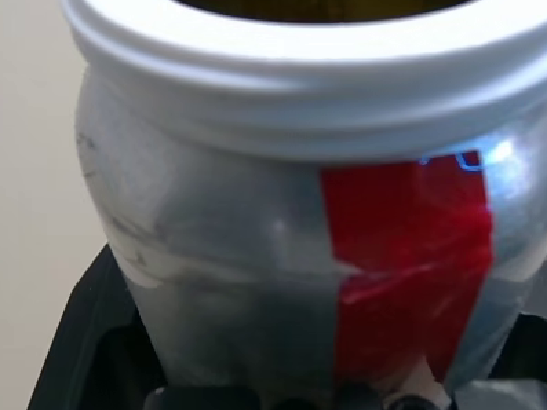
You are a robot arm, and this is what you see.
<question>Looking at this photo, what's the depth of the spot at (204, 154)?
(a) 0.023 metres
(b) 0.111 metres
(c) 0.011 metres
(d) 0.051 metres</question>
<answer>d</answer>
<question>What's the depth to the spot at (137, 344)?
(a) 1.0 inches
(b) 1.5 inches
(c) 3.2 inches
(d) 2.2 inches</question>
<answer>c</answer>
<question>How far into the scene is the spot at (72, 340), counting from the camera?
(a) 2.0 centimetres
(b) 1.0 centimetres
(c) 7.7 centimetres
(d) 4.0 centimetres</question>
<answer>c</answer>
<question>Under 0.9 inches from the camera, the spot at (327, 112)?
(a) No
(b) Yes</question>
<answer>a</answer>
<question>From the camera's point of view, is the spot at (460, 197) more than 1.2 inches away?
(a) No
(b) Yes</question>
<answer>b</answer>
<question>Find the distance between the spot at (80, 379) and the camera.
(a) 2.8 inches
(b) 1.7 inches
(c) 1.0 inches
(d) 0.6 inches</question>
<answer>a</answer>
